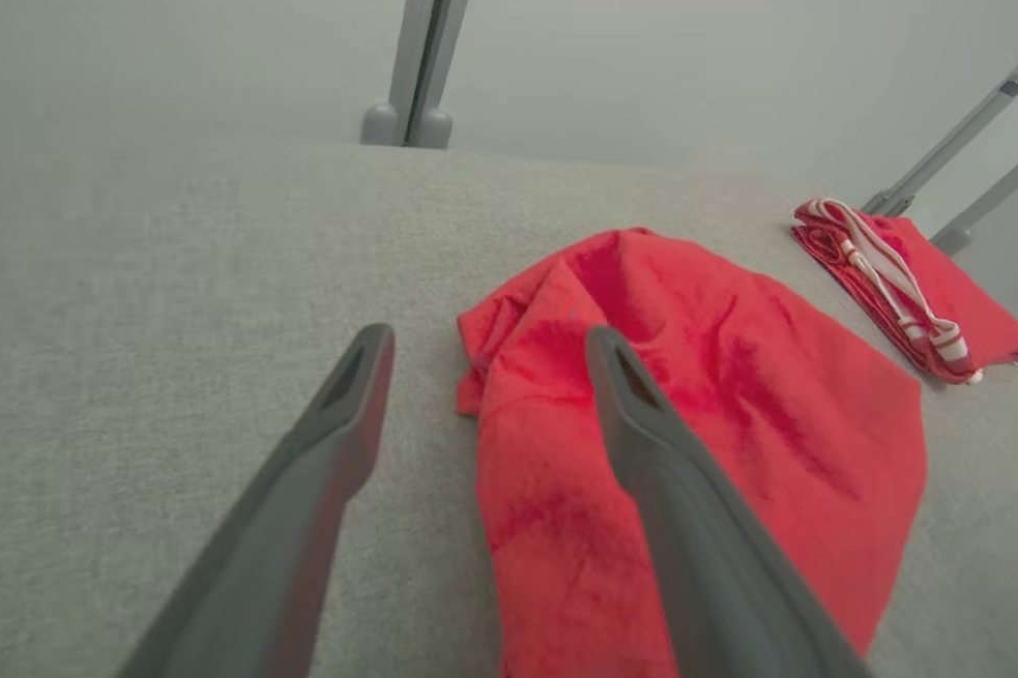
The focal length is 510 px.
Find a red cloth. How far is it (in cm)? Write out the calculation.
Position in the image: (933, 311)
Edges: (811, 199), (991, 363)
Size in the image = sqrt((991 - 811)^2 + (363 - 199)^2) = 244 px
Real size: about 17.5 cm
Distance = focal length * real size / size in the image = 510 * 17.5 / 244 = 36.6 cm
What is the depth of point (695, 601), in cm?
6.0
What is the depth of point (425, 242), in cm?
27.1
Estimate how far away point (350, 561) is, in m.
0.160
